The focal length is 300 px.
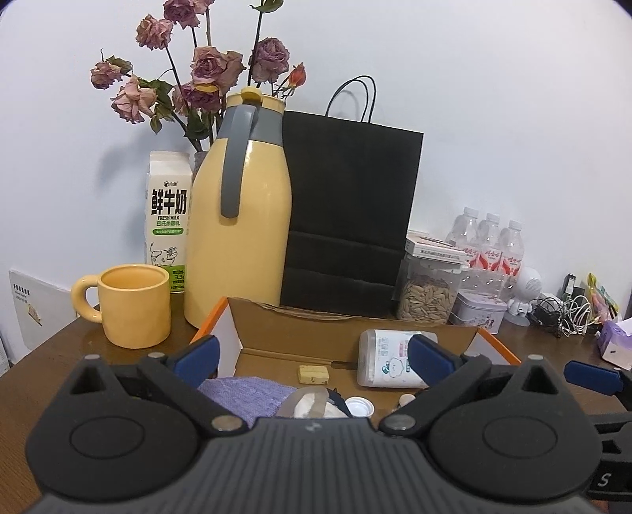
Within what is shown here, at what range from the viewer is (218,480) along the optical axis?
4.0 centimetres

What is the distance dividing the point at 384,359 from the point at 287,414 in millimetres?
151

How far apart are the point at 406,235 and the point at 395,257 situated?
0.160 feet

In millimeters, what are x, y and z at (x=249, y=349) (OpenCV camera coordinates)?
(-78, 102, 337)

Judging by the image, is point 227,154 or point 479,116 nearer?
point 227,154

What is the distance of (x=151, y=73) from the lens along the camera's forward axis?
50.2 centimetres

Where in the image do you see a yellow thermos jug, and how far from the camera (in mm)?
(241, 210), 326 mm

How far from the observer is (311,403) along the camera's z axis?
18.2cm

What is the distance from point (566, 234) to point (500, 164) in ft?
0.98

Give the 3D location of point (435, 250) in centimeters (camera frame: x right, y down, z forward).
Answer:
(19.1, -2.2, 43.8)

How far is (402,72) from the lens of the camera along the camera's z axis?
50.2 centimetres

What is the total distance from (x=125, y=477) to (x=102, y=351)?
323mm

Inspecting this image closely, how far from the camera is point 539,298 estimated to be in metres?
0.58

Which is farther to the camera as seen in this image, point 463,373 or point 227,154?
point 227,154

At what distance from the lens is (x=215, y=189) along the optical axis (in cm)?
32.0

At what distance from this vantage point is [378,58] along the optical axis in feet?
1.62

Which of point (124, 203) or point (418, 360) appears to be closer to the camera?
point (418, 360)

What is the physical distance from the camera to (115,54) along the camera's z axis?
1.574ft

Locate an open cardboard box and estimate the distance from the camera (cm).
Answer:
(356, 340), 33.9 cm
